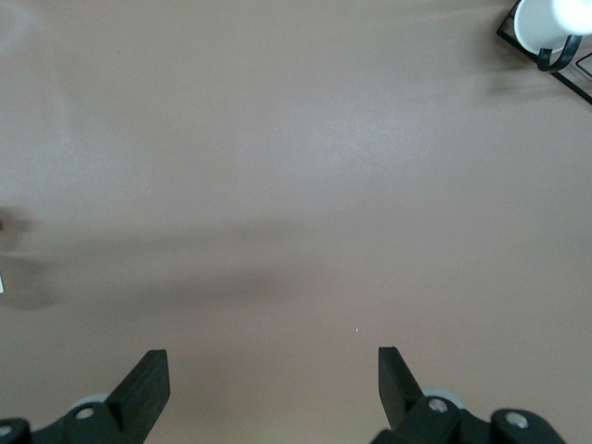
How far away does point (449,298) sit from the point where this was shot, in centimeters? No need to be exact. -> 63cm
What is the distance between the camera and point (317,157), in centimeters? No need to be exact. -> 60cm
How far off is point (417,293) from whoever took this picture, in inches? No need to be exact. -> 25in
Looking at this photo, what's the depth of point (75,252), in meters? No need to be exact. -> 0.63m
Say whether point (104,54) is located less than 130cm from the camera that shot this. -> Yep
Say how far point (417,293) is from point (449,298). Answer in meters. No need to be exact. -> 0.06m
